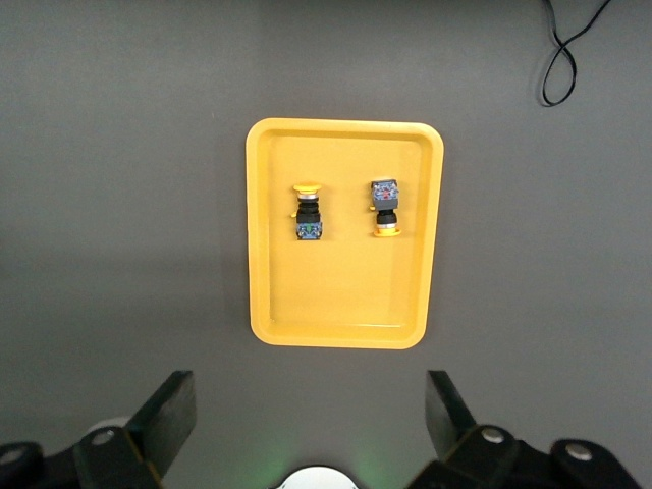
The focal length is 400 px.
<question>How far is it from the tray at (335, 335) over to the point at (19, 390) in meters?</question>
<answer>0.558 m</answer>
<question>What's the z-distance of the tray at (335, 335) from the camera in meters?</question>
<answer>0.614 m</answer>
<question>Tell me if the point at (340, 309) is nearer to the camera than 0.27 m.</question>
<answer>No</answer>
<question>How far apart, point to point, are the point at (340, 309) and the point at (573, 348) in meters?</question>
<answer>0.380 m</answer>
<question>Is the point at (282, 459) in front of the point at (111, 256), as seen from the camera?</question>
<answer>No</answer>
